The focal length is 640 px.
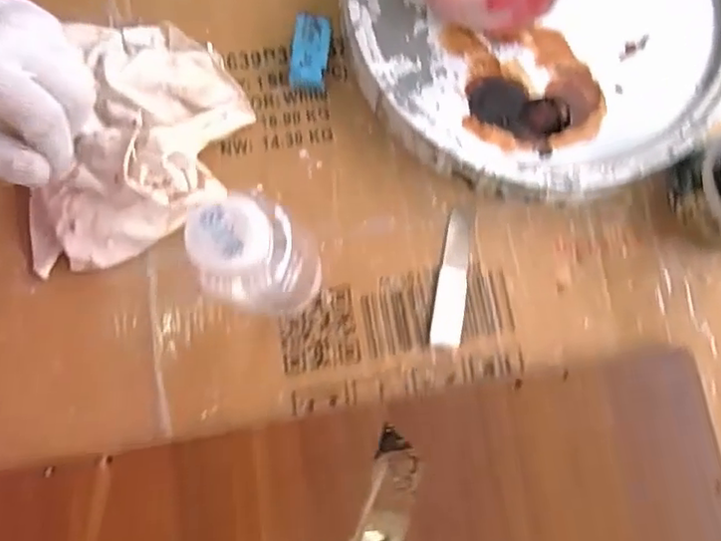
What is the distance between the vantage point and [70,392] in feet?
1.40

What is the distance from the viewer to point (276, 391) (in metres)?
0.43

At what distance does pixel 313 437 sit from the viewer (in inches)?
16.65

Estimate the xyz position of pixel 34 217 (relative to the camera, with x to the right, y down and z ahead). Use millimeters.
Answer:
(-207, -36, 431)

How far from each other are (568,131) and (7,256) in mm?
395

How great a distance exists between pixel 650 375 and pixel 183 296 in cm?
31.3

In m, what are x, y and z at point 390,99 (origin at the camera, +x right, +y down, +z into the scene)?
(0.021, -0.116, 0.426)

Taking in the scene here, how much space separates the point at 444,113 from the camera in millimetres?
440

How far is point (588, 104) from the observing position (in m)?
0.43

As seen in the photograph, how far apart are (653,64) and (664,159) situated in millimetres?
75

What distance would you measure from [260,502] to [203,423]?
60mm

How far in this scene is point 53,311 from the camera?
0.44m

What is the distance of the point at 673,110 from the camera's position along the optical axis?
42.7cm

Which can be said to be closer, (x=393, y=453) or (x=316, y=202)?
(x=393, y=453)

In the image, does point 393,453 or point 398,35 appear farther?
point 398,35

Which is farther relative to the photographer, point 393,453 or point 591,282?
point 591,282

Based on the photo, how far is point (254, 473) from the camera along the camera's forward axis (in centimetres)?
42.2

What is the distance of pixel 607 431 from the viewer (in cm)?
42.8

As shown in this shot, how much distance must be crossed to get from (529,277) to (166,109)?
276 mm

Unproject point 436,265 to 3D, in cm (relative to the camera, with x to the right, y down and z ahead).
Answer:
(5.4, -0.4, 45.0)

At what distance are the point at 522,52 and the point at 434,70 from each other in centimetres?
6.5
